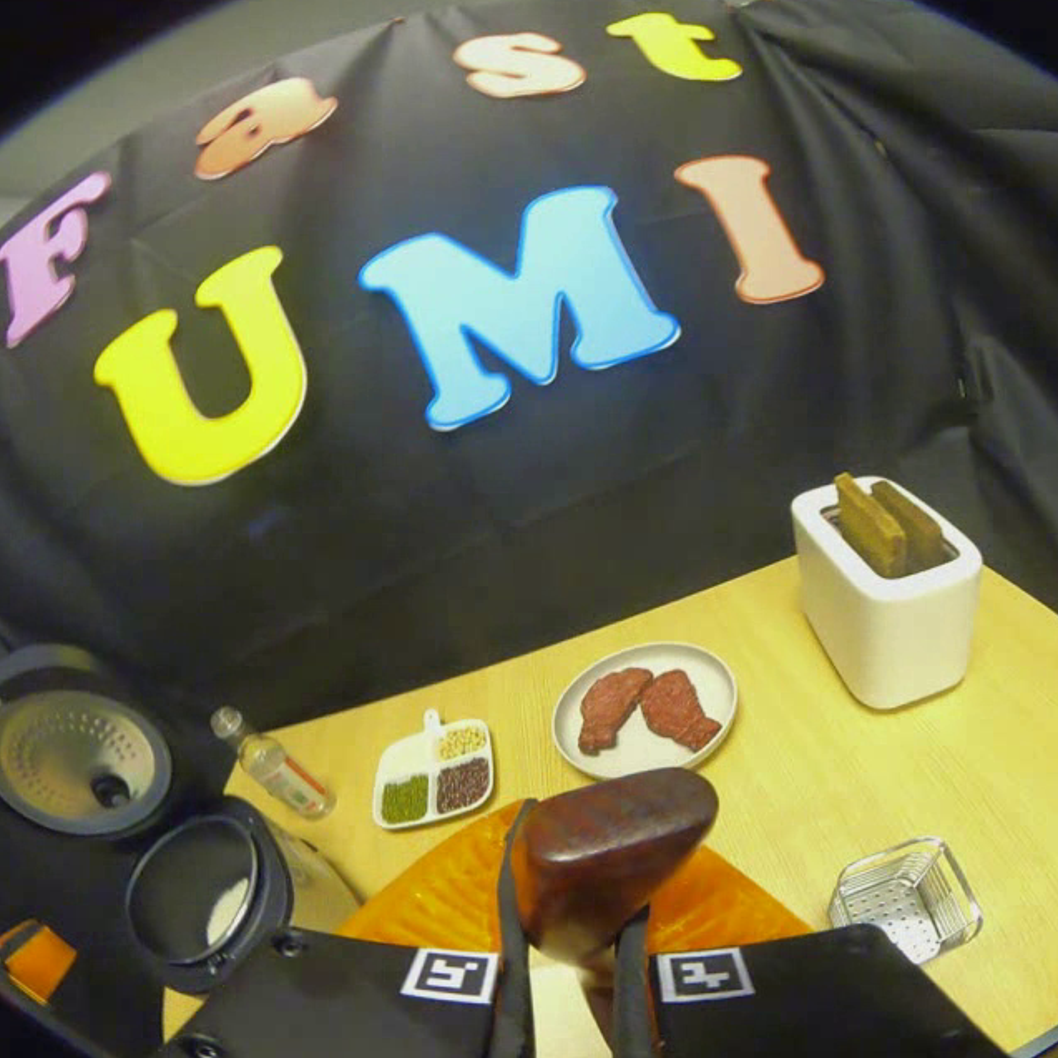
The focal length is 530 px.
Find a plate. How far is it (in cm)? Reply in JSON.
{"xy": [645, 753], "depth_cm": 51.8}
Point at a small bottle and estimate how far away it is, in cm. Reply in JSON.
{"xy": [306, 794], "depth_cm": 55.6}
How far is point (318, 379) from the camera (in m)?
0.603
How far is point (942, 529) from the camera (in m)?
0.399
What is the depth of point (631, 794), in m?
0.082
